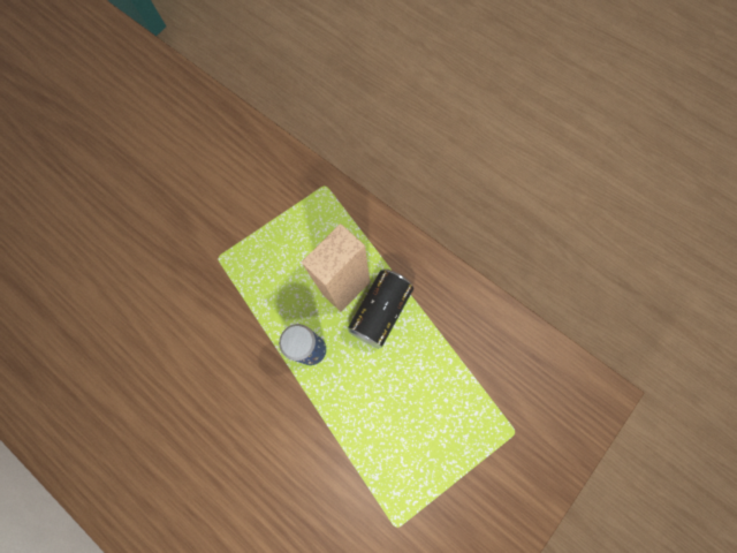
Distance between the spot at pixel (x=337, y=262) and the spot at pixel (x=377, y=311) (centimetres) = 15.7
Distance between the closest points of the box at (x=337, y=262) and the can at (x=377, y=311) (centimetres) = 1.0
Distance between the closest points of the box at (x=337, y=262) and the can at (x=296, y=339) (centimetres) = 5.6
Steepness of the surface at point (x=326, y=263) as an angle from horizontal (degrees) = 0
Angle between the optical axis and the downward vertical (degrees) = 15
